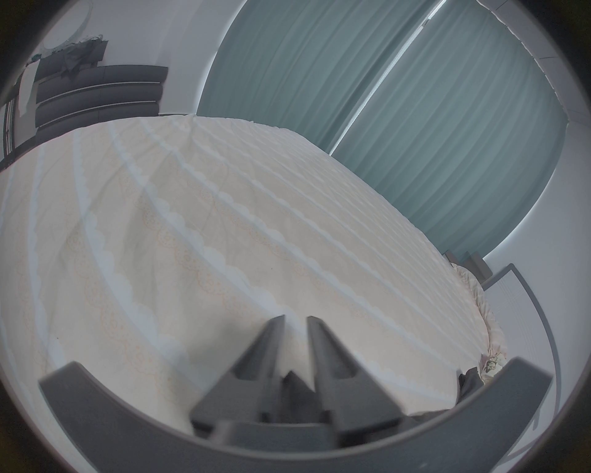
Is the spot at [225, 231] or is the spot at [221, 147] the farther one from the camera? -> The spot at [221, 147].
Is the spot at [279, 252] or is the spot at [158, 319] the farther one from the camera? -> The spot at [279, 252].
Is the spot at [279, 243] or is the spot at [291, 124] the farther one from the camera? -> The spot at [291, 124].
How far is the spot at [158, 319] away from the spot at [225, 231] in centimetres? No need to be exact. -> Roughly 10 cm.
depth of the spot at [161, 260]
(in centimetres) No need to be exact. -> Roughly 11 cm.
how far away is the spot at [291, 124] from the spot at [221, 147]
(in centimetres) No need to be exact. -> Roughly 114 cm.
